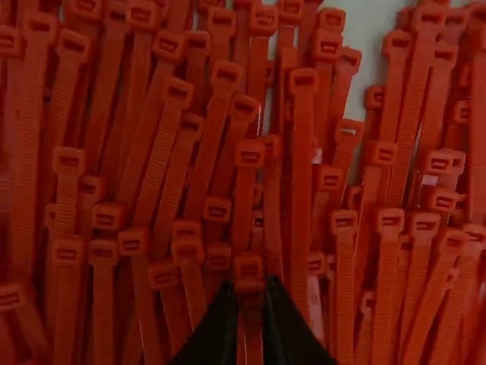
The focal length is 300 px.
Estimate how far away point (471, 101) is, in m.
0.105
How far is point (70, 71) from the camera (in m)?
0.090
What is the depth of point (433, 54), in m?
0.103
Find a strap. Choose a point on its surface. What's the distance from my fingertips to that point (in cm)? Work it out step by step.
Where the fingertips would meet: at (251, 293), depth ≈ 9.5 cm
Strap: at (226, 76), depth ≈ 9.6 cm
Forward = object depth − fingertip depth = 9.6 − 9.5 = 0.1 cm
Right of the fingertips ≈ -0.8 cm
Down from the fingertips ≈ -7.0 cm
Straight-line distance = √(forward² + right² + down²) = √(0.1² + (-0.8)² + (-7.0)²) = 7.0 cm
